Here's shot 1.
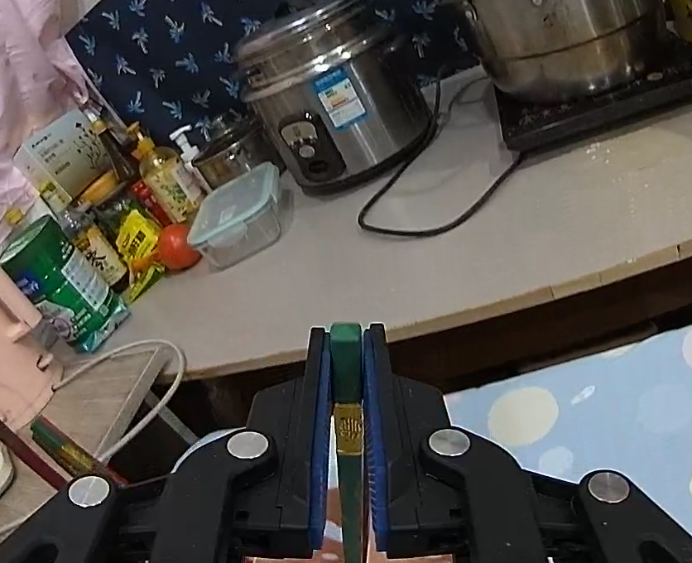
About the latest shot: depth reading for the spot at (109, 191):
37.2 inches
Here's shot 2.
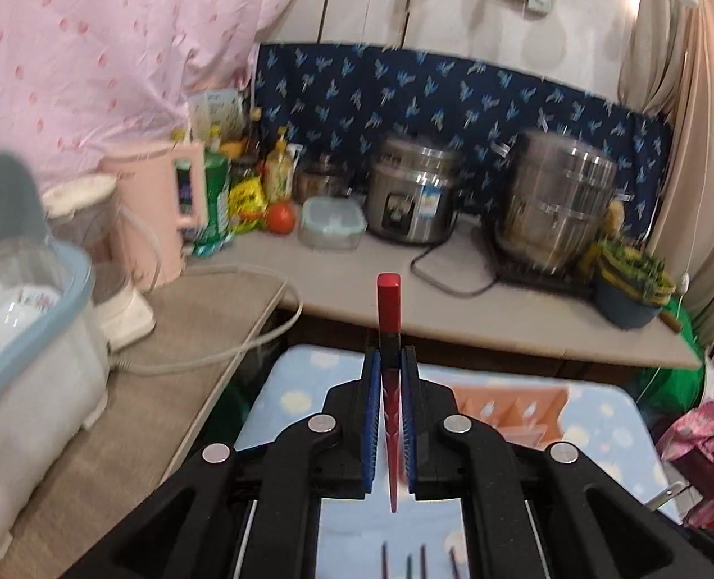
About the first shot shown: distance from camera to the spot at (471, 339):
18.9 inches
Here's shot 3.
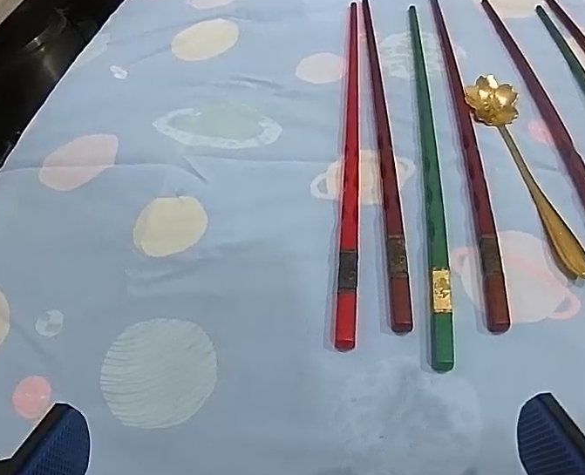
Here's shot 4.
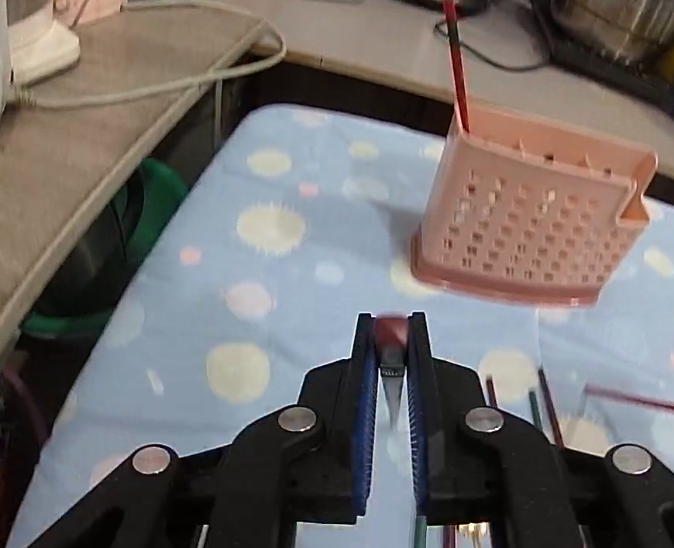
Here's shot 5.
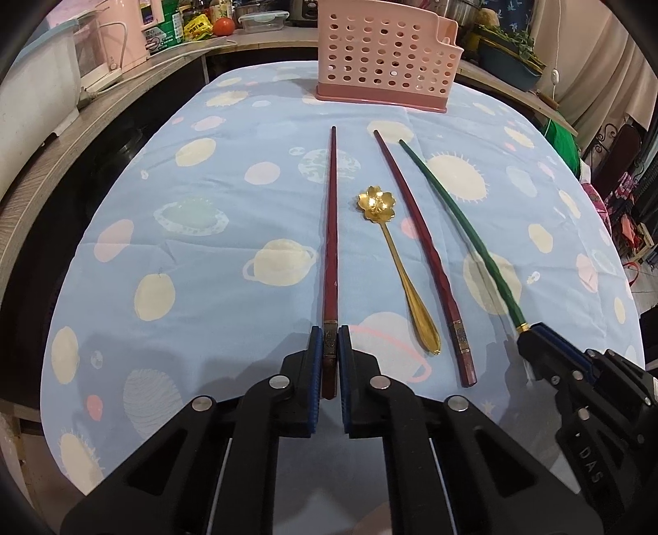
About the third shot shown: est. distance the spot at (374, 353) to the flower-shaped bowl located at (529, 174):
4.3 inches
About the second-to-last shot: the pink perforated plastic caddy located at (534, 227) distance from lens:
13.4 inches
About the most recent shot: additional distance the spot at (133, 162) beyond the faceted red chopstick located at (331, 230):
1.7 inches
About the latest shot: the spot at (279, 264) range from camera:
6.0 inches
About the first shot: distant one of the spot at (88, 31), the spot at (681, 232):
The spot at (88, 31)
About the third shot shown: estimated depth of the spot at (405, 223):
8.5 inches
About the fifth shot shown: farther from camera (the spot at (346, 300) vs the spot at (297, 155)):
The spot at (297, 155)
